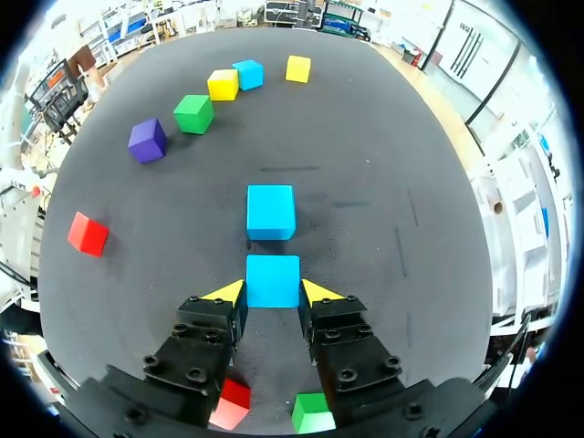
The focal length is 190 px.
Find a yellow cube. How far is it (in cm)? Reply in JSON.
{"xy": [222, 82], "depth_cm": 17.4}
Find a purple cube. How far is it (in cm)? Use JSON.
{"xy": [147, 145], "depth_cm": 14.1}
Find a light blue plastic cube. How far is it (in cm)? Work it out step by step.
Position in the image: (272, 276)
Edges: (246, 281), (299, 282)
Size in pixels = sqrt((299 - 246)^2 + (282 - 281)^2) = 53 px
Physical size: about 2.9 cm
Depth = focal length * physical size / size in pixels = 190 * 2.9 / 53 = 10.4 cm
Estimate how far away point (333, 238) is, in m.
0.147
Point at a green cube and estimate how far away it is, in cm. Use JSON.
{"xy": [193, 111], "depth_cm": 15.0}
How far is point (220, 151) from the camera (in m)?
0.169
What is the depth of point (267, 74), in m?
0.228
